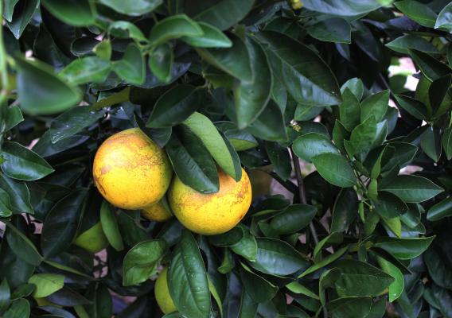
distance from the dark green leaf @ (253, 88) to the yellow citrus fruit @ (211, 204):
20.0 cm
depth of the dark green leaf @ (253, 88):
60.0 cm
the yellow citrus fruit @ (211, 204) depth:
76.8 cm
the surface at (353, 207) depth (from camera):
87.9 cm
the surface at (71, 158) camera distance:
96.1 cm
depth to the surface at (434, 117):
88.3 cm
